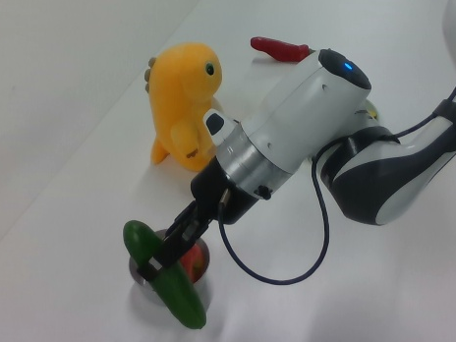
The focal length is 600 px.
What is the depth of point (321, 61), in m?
0.64
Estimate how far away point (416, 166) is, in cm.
65.3
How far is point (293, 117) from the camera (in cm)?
63.9
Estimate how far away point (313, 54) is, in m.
0.66
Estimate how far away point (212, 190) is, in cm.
68.5
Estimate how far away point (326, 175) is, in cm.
70.3
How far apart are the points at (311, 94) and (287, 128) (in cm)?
4.4
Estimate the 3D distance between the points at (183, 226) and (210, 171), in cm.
7.2
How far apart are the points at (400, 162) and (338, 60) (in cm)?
13.1
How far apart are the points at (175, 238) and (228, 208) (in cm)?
6.9
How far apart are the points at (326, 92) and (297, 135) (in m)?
0.06
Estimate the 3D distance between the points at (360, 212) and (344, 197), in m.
0.02
